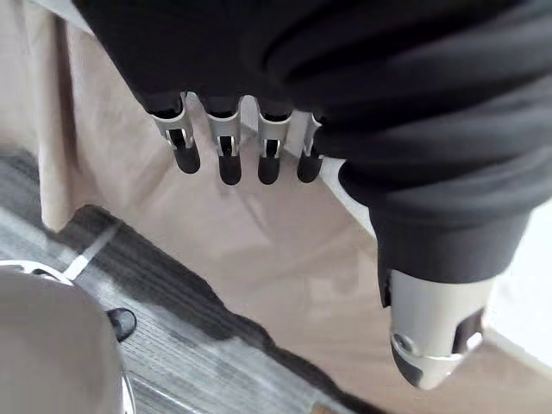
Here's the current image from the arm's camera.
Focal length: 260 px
the surface at (430,279) z-depth (mm) = 63
the surface at (432,262) range from camera (mm) = 60
the surface at (172,138) distance to camera (mm) = 143
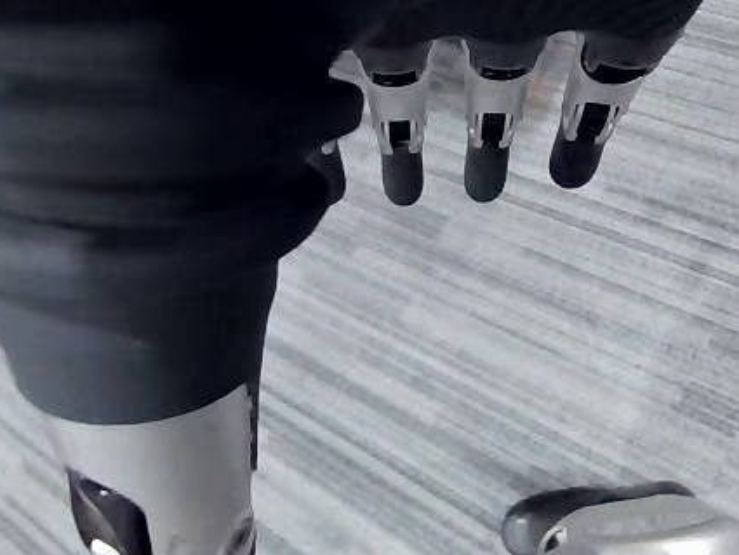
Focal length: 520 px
the surface at (706,401) z-depth (mm) = 494
the surface at (374,418) range from camera (mm) = 612
the surface at (531,188) distance to camera (mm) = 623
